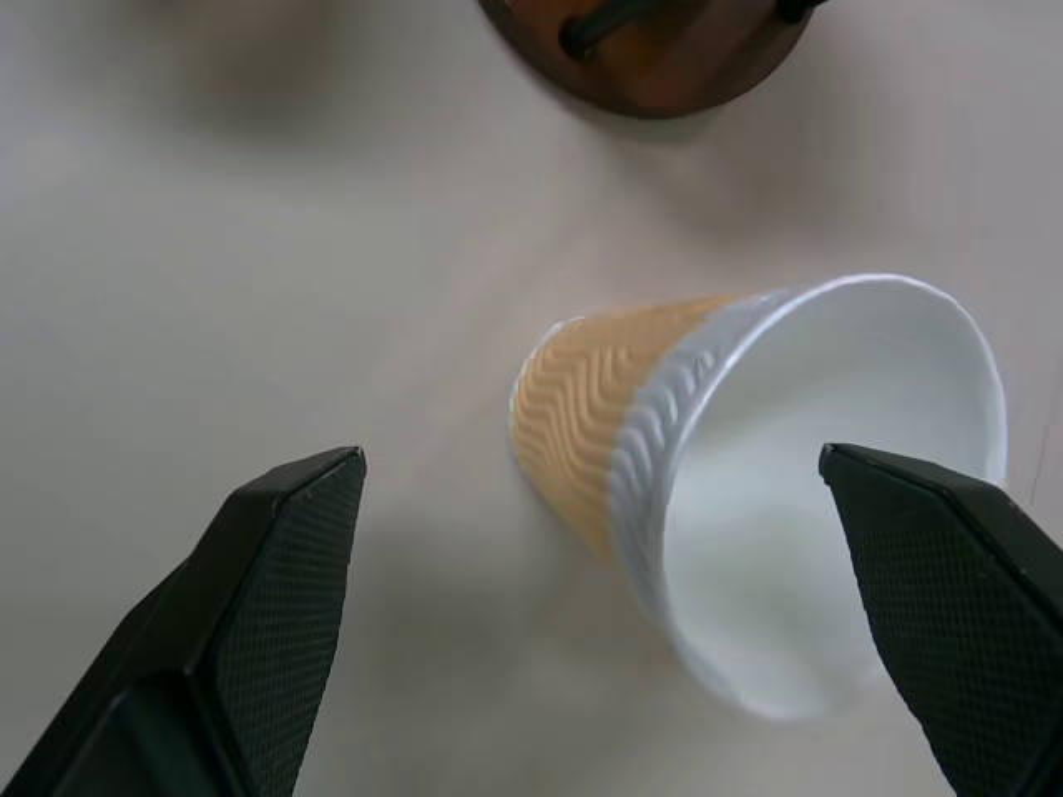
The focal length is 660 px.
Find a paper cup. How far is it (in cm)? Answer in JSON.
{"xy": [670, 424], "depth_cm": 9.7}
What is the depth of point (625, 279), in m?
0.188
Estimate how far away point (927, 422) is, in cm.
11.4
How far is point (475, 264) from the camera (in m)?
0.170
